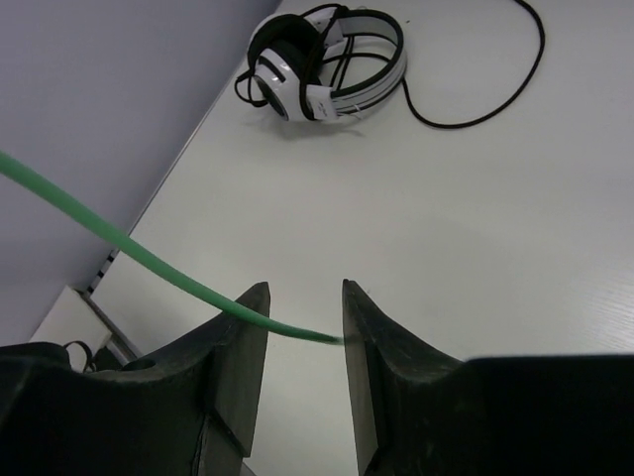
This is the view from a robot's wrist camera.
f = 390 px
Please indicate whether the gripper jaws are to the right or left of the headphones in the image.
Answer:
Right.
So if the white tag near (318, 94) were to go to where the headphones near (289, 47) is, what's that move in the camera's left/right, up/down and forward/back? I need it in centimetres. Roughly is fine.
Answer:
3 cm to the left / 6 cm up / 1 cm forward.
